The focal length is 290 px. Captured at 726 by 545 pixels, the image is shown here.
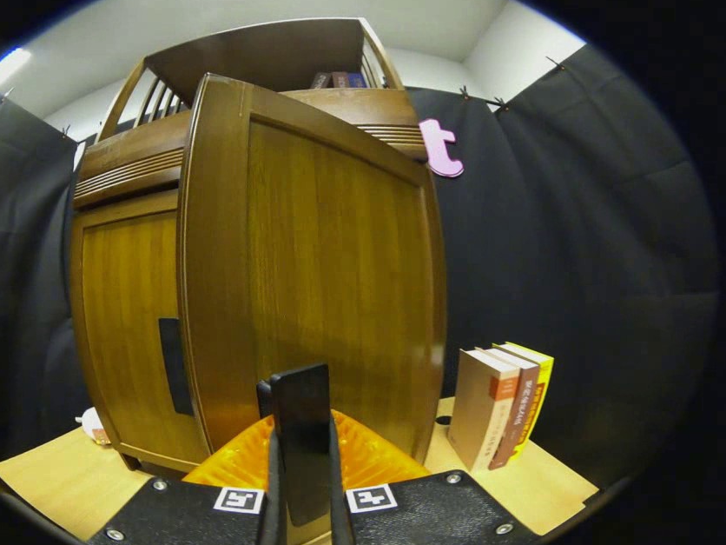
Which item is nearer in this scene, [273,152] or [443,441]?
[273,152]

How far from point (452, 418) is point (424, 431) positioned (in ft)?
1.03

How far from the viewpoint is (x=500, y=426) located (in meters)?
0.40

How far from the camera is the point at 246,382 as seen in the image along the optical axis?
160 mm

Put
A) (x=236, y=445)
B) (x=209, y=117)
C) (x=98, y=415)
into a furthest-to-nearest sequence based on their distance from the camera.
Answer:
1. (x=98, y=415)
2. (x=209, y=117)
3. (x=236, y=445)

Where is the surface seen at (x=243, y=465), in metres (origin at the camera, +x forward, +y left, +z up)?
(0.080, 0.044, -0.092)

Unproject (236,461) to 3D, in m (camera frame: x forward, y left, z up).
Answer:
(0.081, 0.048, -0.091)

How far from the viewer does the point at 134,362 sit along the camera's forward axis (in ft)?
0.98

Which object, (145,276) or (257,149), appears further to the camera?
(145,276)

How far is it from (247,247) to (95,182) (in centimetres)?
42.1

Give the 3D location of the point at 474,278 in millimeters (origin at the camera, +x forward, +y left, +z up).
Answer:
(939, -404, -20)

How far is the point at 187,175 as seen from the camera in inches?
5.36

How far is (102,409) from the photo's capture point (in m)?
0.28

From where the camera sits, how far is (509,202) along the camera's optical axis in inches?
38.13

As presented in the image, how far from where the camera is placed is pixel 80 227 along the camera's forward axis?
0.28 m

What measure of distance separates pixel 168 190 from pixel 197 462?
0.51 meters

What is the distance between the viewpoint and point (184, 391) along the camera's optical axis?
10.61 inches

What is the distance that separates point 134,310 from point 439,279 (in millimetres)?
443

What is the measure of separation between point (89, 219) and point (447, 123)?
49.76 inches

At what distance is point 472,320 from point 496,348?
369 mm

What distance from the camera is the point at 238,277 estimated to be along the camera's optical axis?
0.543 ft

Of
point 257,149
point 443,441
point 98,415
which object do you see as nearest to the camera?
point 257,149
